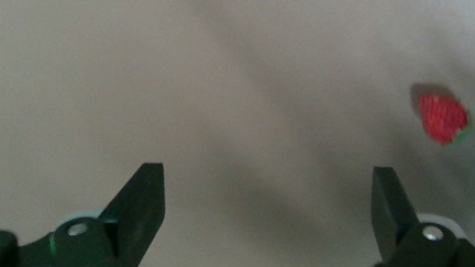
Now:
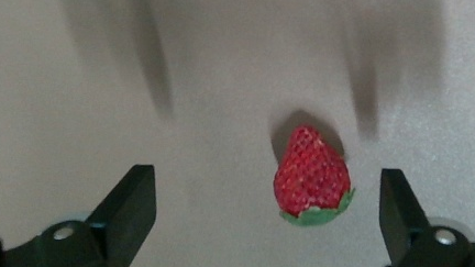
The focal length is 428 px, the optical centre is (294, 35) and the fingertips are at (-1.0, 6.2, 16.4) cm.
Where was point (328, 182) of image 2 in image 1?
[455, 115]
